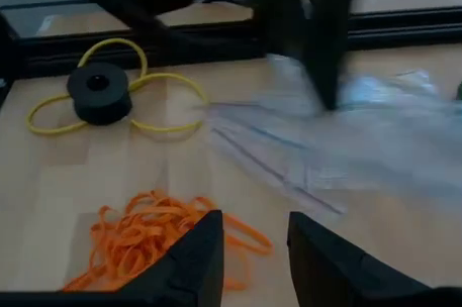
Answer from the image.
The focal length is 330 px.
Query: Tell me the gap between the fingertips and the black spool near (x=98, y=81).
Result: 32.4 cm
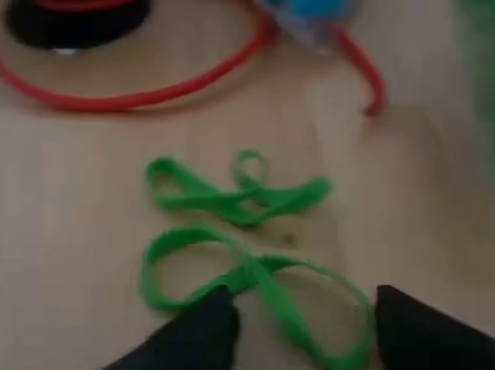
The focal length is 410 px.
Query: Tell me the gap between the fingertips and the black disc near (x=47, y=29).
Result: 16.2 cm
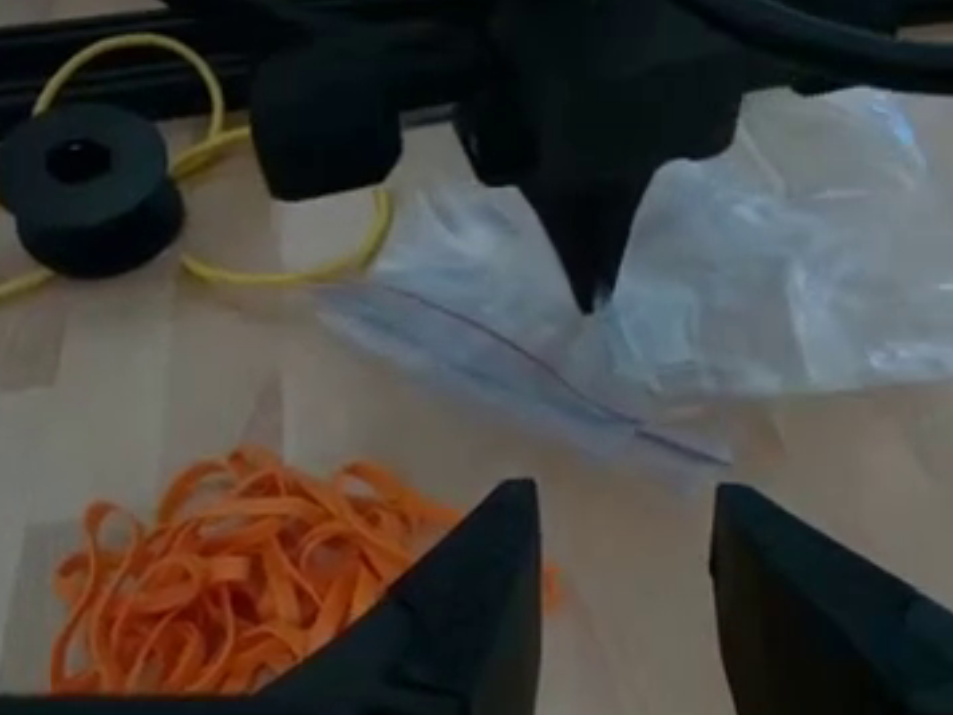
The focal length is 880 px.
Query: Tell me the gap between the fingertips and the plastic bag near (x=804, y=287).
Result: 26.0 cm
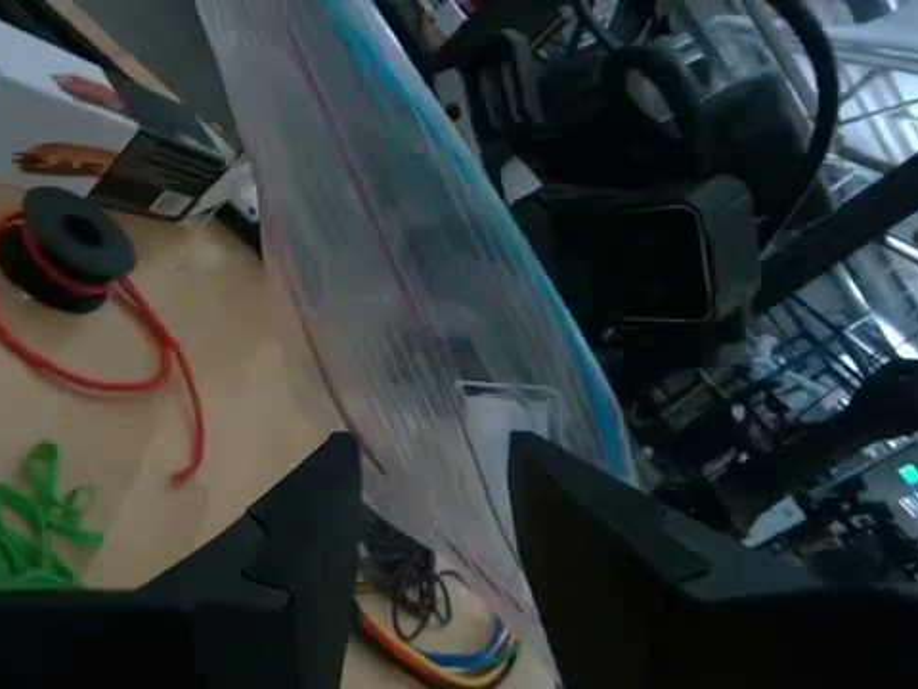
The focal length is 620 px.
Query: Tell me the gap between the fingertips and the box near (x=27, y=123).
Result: 35.2 cm
